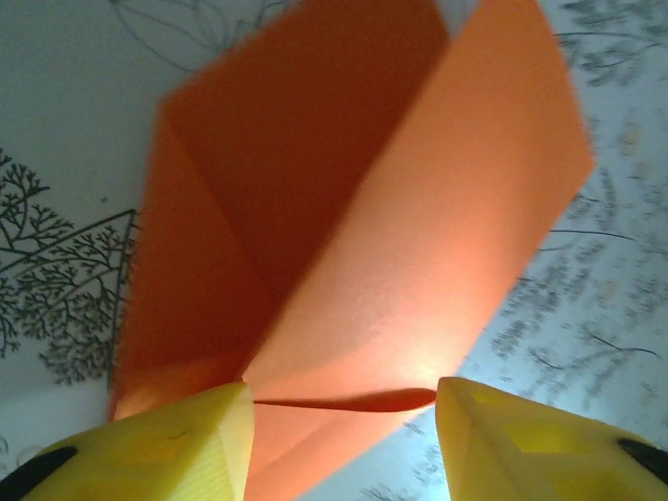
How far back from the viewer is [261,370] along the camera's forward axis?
0.11m

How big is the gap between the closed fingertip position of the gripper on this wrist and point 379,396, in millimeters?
47

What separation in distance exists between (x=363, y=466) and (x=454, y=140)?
0.12 metres

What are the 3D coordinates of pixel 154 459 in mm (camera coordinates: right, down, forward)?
(-29, 34, 65)

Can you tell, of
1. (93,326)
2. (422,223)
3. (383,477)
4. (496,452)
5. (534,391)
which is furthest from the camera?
(534,391)

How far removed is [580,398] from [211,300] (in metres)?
0.19

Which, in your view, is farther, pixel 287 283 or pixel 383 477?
pixel 383 477

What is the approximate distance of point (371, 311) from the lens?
0.405 feet

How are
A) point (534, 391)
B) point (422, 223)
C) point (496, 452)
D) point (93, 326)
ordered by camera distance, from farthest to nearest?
1. point (534, 391)
2. point (422, 223)
3. point (93, 326)
4. point (496, 452)

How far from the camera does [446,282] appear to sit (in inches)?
5.38

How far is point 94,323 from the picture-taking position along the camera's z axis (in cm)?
10.0

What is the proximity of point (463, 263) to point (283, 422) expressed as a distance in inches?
3.04

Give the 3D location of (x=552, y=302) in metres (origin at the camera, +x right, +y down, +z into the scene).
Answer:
(0.092, 0.022, 0.172)

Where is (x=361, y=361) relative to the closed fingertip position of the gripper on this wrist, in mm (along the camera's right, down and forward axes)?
(6, 0, 34)

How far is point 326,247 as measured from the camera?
0.11m

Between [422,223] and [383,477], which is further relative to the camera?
[383,477]

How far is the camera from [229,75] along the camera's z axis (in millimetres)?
100

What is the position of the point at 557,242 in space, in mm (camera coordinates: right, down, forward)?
(90, -3, 165)

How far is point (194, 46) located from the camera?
0.10m

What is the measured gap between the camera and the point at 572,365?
7.44 inches

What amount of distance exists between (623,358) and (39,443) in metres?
0.24

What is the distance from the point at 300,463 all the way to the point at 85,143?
11.2 cm

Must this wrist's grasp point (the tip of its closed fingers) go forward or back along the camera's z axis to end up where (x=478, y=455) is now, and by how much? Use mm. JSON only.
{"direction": "back", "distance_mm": 26}

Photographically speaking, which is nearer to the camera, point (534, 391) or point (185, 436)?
point (185, 436)

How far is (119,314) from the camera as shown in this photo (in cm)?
10.2

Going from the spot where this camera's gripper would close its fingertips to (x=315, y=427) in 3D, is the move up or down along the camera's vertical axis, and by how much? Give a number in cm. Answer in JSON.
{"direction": "down", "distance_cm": 2.1}

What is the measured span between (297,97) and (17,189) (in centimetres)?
6.8
